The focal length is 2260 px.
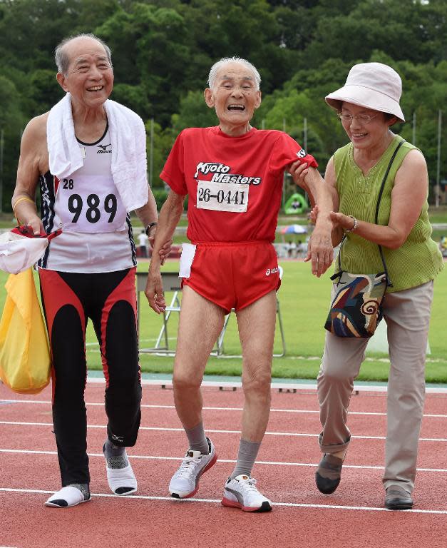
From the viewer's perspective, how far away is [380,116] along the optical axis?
11.3m

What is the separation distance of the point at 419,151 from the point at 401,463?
1683 millimetres

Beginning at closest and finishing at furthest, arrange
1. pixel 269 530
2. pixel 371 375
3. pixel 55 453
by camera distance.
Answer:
1. pixel 269 530
2. pixel 55 453
3. pixel 371 375

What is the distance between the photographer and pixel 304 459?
14.2 m

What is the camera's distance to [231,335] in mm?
32781

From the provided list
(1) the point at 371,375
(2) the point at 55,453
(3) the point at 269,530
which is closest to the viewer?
(3) the point at 269,530

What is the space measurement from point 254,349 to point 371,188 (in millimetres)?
1009

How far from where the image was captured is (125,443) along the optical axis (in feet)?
39.1

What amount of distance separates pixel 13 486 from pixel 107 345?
3.95 ft

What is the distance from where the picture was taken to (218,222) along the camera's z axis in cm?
1141

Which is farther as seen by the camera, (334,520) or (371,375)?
(371,375)

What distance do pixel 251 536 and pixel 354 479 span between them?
108 inches

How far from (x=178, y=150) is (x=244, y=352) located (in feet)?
3.98

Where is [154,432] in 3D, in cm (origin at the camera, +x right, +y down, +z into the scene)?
(-50, 114, 1641)

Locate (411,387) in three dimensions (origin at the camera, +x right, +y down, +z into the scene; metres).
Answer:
(0.94, 0.56, 11.30)

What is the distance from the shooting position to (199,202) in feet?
37.6

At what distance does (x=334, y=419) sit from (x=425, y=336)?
655 millimetres

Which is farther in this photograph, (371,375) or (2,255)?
(371,375)

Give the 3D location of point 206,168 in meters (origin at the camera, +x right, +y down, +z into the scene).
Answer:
(-0.09, -0.54, 11.52)

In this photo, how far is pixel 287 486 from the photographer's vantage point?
12.4m

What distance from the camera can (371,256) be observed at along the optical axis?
1158 centimetres

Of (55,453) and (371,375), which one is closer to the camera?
(55,453)

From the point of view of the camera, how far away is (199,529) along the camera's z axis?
1035 cm
